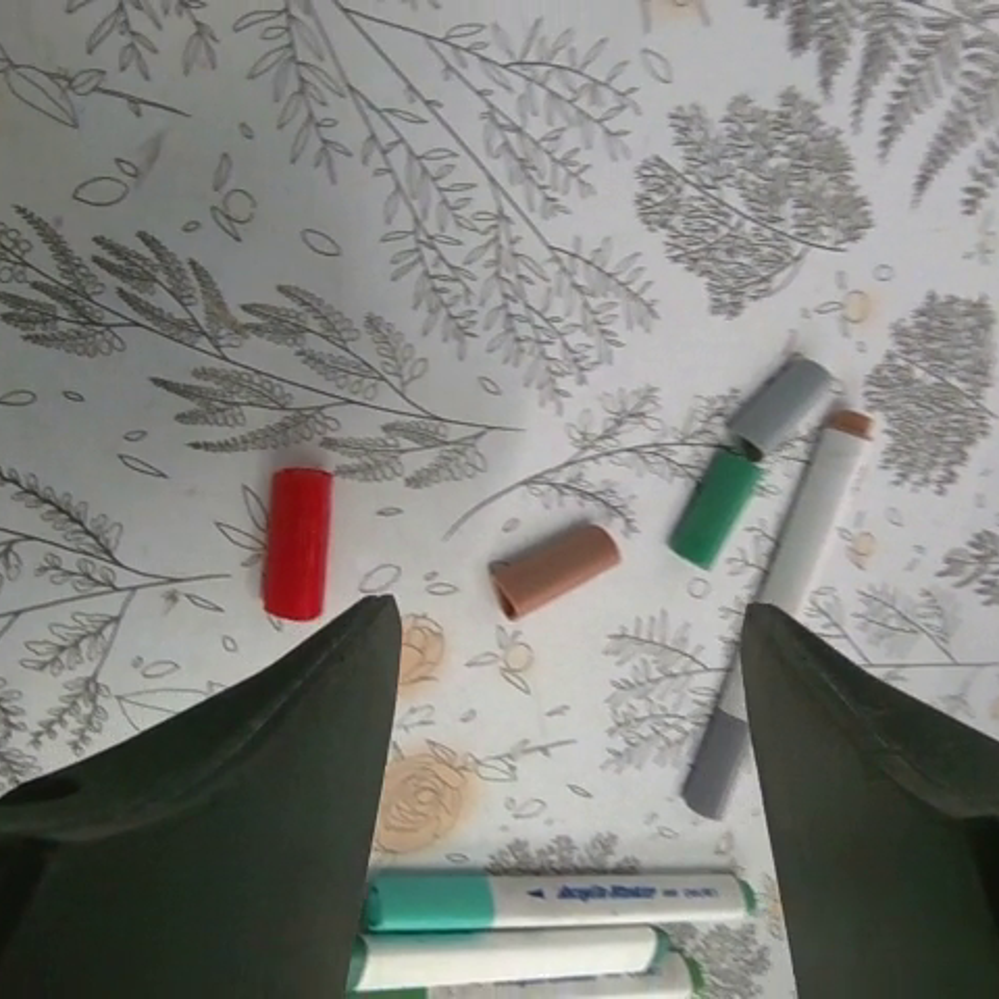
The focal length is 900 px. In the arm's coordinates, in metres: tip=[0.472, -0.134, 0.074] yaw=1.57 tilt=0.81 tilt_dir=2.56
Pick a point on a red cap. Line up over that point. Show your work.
Red cap: pixel (300, 519)
Going straight down, the gripper lands at: (434, 533)
Error right in the picture ≈ -0.031 m
Error up in the picture ≈ 0.008 m
Picture right, in the arm's axes = (cos(yaw), sin(yaw)) = (cos(1.57), sin(1.57)) = (0.001, 1.000)
Picture up, in the arm's axes = (-sin(yaw), cos(yaw)) = (-1.000, 0.001)
Move = error right × picture right + error up × picture up = -0.031 × (0.001, 1.000) + 0.008 × (-1.000, 0.001) = (-0.008, -0.031) m
New position = tip + move = (0.472, -0.134) + (-0.008, -0.031) = (0.464, -0.165) m
Distance to move = √((-0.008)² + (-0.031)²) = 0.032 m
Lined up before the move (within 0.02 m)? 0.032 ≥ 0.02, so no
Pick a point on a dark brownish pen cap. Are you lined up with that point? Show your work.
Dark brownish pen cap: pixel (538, 577)
Going straight down, the gripper lands at: (434, 533)
Error right in the picture ≈ 0.022 m
Error up in the picture ≈ -0.011 m
Picture right, in the arm's axes = (cos(yaw), sin(yaw)) = (cos(1.57), sin(1.57)) = (0.001, 1.000)
Picture up, in the arm's axes = (-sin(yaw), cos(yaw)) = (-1.000, 0.001)
Move = error right × picture right + error up × picture up = 0.022 × (0.001, 1.000) + (-0.011) × (-1.000, 0.001) = (0.011, 0.022) m
New position = tip + move = (0.472, -0.134) + (0.011, 0.022) = (0.483, -0.112) m
Distance to move = √(0.011² + 0.022²) = 0.025 m
Lined up (within 0.02 m)? 0.025 ≥ 0.02, so no
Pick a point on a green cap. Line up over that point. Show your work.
Green cap: pixel (729, 483)
Going straight down, the gripper lands at: (434, 533)
Error right in the picture ≈ 0.078 m
Error up in the picture ≈ 0.006 m
Picture right, in the arm's axes = (cos(yaw), sin(yaw)) = (cos(1.57), sin(1.57)) = (0.001, 1.000)
Picture up, in the arm's axes = (-sin(yaw), cos(yaw)) = (-1.000, 0.001)
Move = error right × picture right + error up × picture up = 0.078 × (0.001, 1.000) + 0.006 × (-1.000, 0.001) = (-0.006, 0.078) m
New position = tip + move = (0.472, -0.134) + (-0.006, 0.078) = (0.466, -0.056) m
Distance to move = √((-0.006)² + 0.078²) = 0.078 m
Lined up before the move (within 0.02 m)? 0.078 ≥ 0.02, so no
